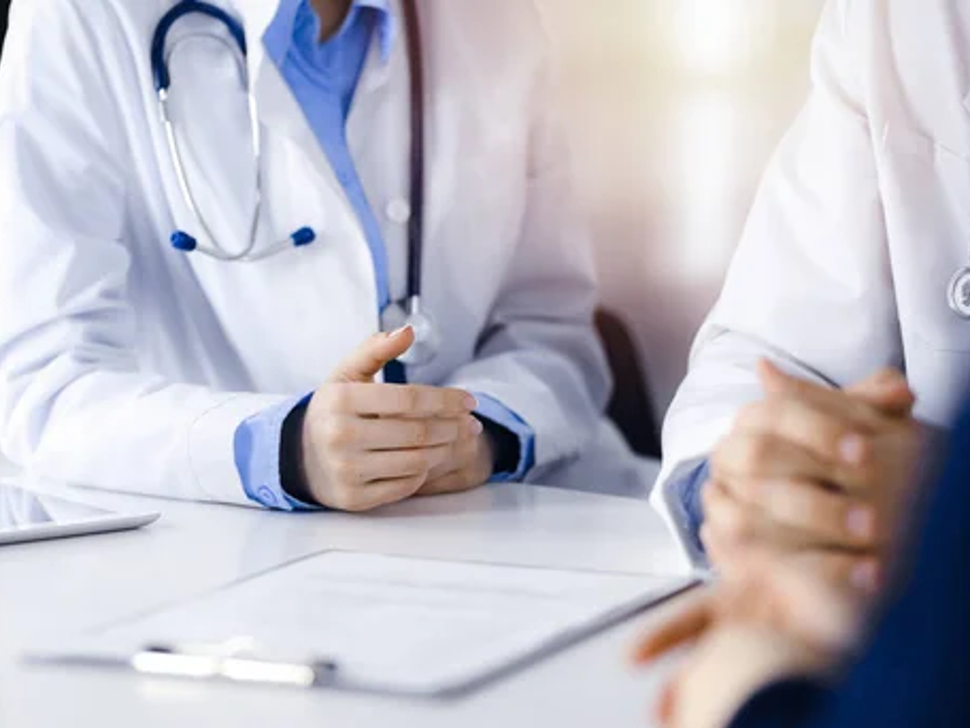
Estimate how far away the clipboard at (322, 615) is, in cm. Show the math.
Opposite edges: (24, 657), (698, 581)
Actual span ~ 35.4 cm
Span in pixels = sqrt((698 - 24)**2 + (657 - 581)**2) = 678 px
Focal length ~ 1720 px
Distance from the camera = focal length * actual span / span in pixels = 1720 * 35.4 / 678 = 89.8 cm
